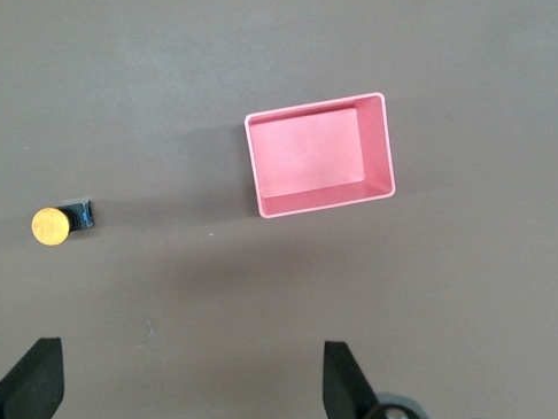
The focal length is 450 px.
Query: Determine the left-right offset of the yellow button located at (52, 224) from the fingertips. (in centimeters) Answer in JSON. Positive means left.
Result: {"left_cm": 16.0}
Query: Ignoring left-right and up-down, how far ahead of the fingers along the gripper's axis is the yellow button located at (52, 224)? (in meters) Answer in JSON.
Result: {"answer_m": 0.280}
